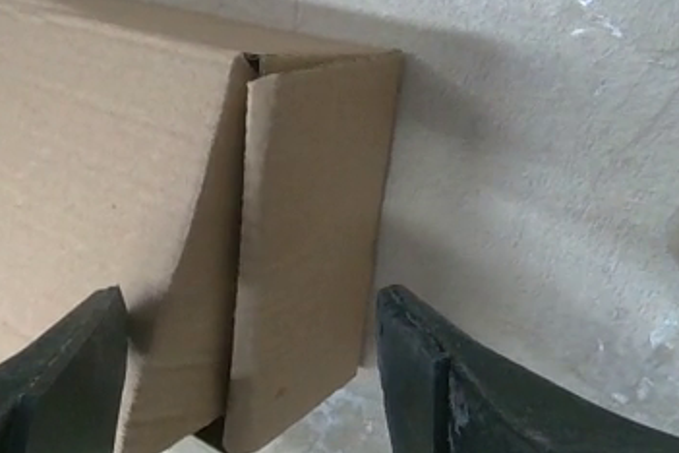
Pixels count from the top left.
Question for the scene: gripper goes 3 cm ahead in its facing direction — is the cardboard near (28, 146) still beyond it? yes
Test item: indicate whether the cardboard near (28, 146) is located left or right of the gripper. Hmm, left.
